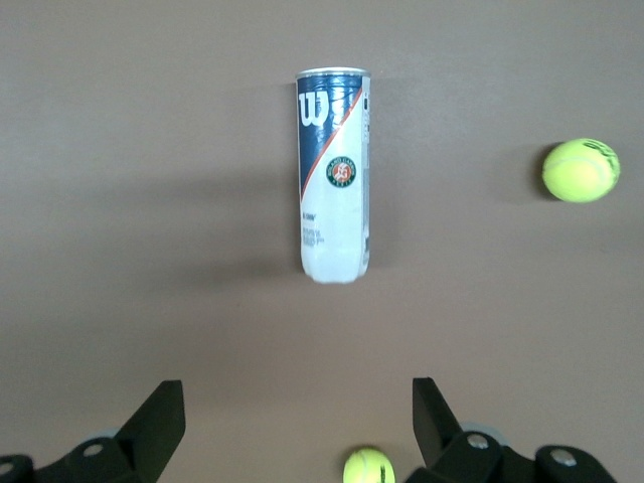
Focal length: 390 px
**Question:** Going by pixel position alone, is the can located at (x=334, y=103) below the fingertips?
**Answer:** No.

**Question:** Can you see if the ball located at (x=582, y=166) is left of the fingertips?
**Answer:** No.

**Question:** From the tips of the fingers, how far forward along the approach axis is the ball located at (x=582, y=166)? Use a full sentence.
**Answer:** For the fingertips to be even with the ball located at (x=582, y=166), the arm must advance 9.2 inches.

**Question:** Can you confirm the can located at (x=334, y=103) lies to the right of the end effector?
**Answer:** Yes.

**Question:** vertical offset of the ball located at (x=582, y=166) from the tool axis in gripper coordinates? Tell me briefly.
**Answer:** It's 4.3 inches up.

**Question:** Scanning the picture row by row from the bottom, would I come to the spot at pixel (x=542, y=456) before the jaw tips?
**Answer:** Yes.

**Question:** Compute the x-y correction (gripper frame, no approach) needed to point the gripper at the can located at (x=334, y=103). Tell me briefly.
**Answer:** Go 0.9 inches right and 6.5 inches up.

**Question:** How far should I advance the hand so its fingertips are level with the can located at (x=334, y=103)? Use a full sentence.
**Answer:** Measured along the approach axis, the fingertips are short of the can located at (x=334, y=103) by 8.4 inches.

